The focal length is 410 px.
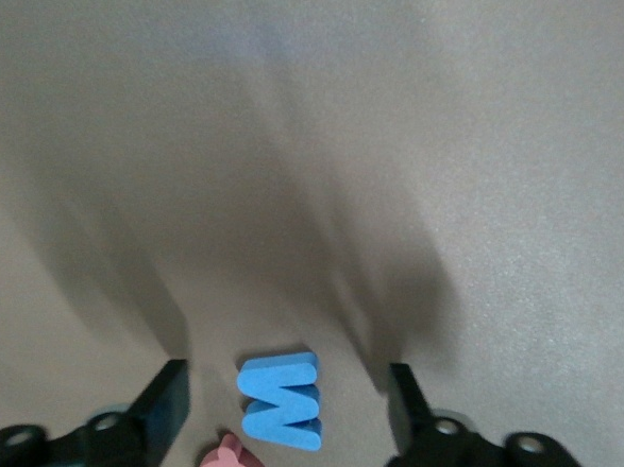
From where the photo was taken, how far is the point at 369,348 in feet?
0.496

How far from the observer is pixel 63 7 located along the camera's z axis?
13.8 centimetres

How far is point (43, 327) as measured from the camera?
17.2cm

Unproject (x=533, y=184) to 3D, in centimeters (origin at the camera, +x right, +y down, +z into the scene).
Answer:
(6.9, -1.6, 12.8)

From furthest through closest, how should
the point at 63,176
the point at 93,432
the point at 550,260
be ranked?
the point at 63,176 > the point at 550,260 > the point at 93,432

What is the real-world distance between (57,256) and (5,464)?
0.088 metres

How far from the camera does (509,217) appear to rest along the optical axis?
0.432ft

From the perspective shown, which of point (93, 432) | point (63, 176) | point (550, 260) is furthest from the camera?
point (63, 176)

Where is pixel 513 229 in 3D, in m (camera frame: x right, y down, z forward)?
(0.066, -0.001, 0.132)

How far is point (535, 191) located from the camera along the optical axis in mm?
129

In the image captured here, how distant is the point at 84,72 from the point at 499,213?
14.8cm

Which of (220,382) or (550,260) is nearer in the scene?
(550,260)

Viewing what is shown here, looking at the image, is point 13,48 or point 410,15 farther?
point 13,48

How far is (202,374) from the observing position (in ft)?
0.544

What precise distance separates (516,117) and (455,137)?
1.8 cm

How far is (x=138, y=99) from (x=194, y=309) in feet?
0.259

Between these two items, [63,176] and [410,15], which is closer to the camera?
[410,15]

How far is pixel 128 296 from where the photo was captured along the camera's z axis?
162mm

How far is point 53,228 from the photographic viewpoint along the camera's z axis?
0.160 m

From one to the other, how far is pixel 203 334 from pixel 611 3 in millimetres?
170

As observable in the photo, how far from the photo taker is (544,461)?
3.72 inches

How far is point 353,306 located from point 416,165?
54 millimetres

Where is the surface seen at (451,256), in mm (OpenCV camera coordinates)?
(47, 8, 138)
